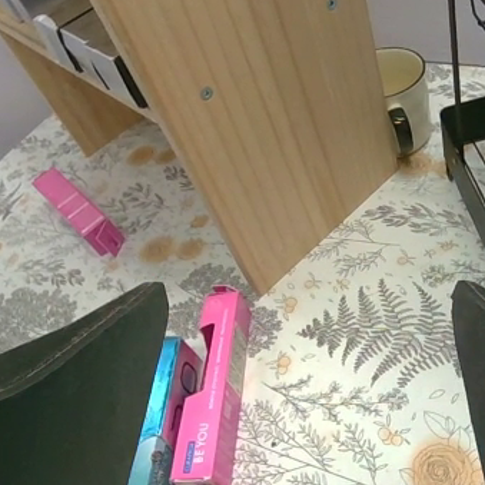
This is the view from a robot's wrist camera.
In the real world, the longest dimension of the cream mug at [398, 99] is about 4.2 in.
